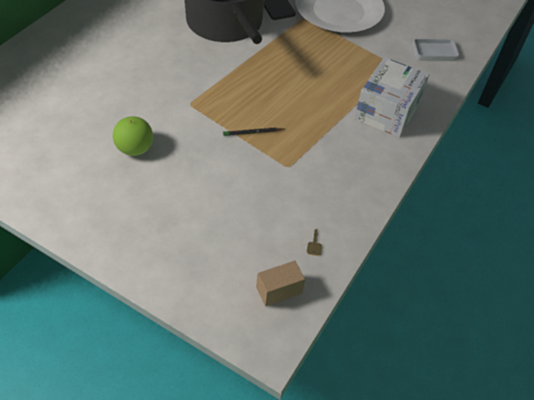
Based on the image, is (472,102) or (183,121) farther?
(472,102)

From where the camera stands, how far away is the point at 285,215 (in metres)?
1.241

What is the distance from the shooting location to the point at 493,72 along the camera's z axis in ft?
7.845

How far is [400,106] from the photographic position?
1324 mm

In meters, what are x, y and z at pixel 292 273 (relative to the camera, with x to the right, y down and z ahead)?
(0.044, 0.128, 1.102)

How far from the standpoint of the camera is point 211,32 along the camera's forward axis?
153.2cm

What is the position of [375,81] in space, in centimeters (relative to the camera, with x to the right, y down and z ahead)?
(23.3, -25.6, 136.7)

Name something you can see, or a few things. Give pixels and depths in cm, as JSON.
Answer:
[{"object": "key", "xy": [314, 246], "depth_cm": 119.7}, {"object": "box", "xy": [279, 282], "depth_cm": 108.9}]

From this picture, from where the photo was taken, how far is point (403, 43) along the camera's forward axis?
159.1cm

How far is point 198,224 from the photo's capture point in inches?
47.87

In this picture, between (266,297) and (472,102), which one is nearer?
(266,297)

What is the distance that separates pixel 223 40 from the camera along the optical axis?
154.8 centimetres

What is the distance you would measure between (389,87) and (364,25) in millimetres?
316

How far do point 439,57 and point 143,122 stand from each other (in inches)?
29.41

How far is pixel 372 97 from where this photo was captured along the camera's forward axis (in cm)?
134.4

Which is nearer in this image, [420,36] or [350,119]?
[350,119]

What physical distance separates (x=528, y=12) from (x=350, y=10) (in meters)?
0.857

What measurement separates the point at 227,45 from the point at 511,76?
1568mm
